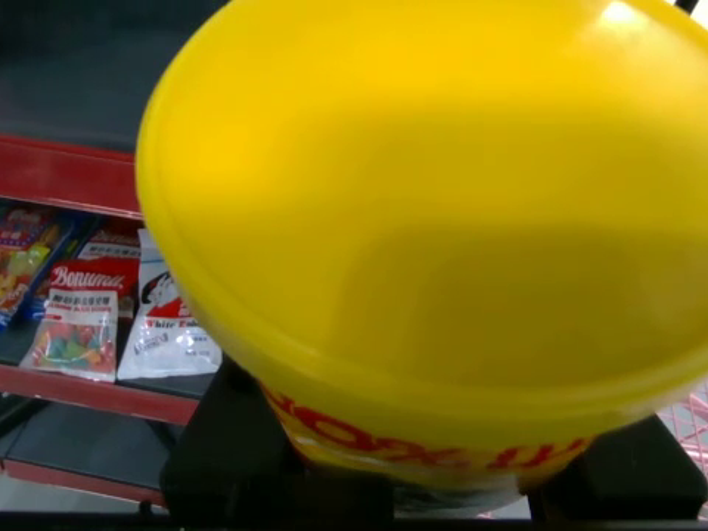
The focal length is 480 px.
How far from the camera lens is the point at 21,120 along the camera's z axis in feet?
0.981

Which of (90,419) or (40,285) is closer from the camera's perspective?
(40,285)

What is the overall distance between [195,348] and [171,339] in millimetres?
34

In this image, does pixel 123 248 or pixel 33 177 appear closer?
pixel 33 177

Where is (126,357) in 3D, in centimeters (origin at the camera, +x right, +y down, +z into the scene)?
(-30.3, 12.3, 64.4)

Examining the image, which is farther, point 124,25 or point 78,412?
point 78,412

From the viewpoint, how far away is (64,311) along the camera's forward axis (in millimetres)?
662

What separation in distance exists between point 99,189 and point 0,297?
1.688 ft

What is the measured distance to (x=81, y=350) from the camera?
0.646m

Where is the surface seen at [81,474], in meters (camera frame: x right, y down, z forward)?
(-0.535, 0.412, 0.953)

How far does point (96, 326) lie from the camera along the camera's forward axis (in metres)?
0.654

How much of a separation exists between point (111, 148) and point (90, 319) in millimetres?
447

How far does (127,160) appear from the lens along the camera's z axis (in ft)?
0.944

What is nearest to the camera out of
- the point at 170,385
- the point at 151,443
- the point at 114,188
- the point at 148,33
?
the point at 114,188

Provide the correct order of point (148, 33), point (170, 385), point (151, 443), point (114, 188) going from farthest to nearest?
point (151, 443), point (170, 385), point (148, 33), point (114, 188)

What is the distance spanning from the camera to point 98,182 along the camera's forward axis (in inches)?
11.56

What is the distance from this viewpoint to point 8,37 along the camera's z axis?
0.360 metres

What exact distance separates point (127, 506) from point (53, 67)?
924 mm

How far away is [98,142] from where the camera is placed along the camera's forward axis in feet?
0.953

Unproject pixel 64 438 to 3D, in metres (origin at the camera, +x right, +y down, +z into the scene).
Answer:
(-0.588, 0.353, 0.984)

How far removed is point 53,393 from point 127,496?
1.372 ft

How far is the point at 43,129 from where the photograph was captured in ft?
0.970

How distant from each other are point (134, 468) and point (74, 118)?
0.861m
